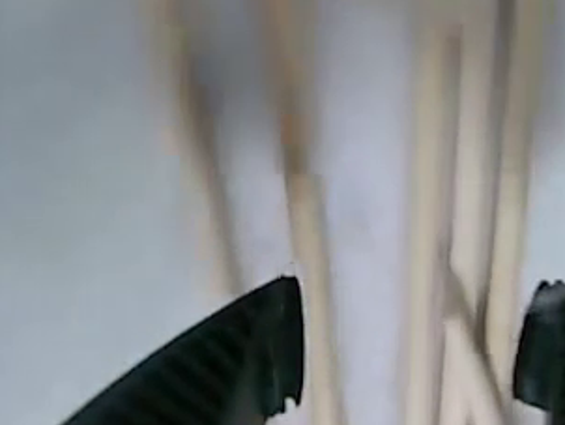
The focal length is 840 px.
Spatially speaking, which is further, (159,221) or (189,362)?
(159,221)

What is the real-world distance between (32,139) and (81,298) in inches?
1.12

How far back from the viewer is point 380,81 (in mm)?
142

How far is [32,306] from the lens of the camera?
0.150 meters

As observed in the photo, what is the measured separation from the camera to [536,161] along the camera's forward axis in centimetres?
14.7

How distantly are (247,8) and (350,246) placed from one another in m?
0.045

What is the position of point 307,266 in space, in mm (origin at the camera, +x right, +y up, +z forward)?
(5, -10, 150)

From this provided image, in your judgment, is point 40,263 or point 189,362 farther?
point 40,263

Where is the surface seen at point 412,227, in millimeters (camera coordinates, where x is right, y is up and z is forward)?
(23, -3, 149)

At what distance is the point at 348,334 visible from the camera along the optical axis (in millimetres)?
154

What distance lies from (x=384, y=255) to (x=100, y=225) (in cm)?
4.9

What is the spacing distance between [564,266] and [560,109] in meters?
0.030

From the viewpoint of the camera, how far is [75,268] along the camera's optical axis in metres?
0.149

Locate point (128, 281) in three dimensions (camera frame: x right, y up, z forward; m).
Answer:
(-0.027, -0.012, 0.150)

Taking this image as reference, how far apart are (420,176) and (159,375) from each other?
60 mm

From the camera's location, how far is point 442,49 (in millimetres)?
141

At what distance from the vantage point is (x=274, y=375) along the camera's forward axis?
0.124 meters

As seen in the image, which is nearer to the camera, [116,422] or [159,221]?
[116,422]

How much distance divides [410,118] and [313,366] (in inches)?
1.93

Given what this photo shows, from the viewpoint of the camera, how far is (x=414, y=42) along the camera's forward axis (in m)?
0.140

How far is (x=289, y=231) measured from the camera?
148mm
